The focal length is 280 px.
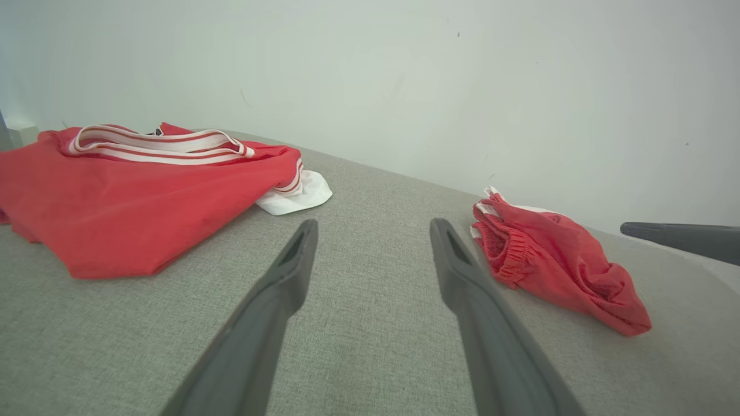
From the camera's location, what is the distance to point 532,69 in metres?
0.541

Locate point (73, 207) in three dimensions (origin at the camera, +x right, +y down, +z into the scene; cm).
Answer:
(-24.0, -1.1, 21.4)

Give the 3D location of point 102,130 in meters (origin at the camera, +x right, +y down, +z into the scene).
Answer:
(-0.290, -0.097, 0.288)

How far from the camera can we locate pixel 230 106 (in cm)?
62.3

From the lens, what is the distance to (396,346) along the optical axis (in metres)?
0.207

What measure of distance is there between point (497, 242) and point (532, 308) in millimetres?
72

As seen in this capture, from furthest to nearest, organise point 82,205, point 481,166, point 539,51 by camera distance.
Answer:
point 481,166 > point 539,51 > point 82,205

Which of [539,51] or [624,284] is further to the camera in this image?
[539,51]

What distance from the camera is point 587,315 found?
0.278 metres

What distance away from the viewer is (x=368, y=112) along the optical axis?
60.5 cm

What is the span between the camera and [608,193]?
0.643 metres

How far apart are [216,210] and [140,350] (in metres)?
0.115

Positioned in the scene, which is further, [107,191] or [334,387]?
[107,191]

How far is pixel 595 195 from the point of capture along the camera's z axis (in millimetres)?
648

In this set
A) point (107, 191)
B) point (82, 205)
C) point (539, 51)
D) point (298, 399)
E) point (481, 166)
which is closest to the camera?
point (298, 399)

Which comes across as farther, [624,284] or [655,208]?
[655,208]

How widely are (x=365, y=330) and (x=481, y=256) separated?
0.164m

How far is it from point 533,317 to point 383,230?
0.544 ft

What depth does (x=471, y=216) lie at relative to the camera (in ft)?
1.308

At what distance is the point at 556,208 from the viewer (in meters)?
0.673

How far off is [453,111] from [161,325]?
595mm

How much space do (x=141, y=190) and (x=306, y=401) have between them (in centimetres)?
22.8

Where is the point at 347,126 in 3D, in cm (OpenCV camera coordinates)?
(-5.6, -21.1, 62.2)
